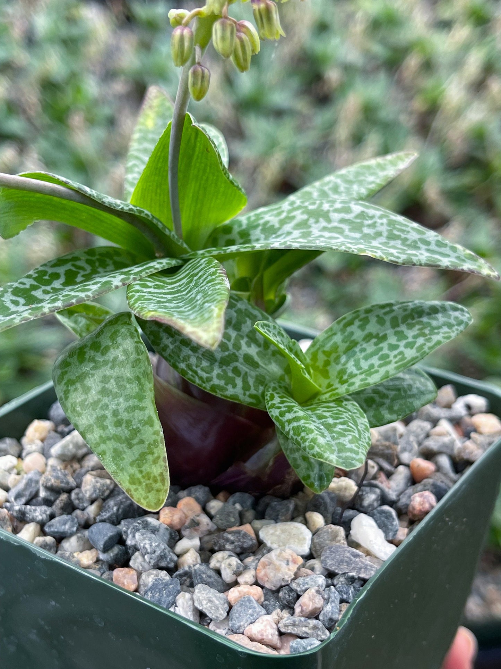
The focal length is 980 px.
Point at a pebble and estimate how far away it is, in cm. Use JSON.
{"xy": [347, 561], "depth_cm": 20.9}
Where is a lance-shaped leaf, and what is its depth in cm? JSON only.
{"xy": [117, 407], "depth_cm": 19.1}
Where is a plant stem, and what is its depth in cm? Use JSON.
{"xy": [176, 144], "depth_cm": 20.5}
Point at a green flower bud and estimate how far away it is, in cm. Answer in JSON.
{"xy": [182, 45], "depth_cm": 18.8}
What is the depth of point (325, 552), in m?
0.21
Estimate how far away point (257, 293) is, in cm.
24.2
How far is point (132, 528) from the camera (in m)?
0.22
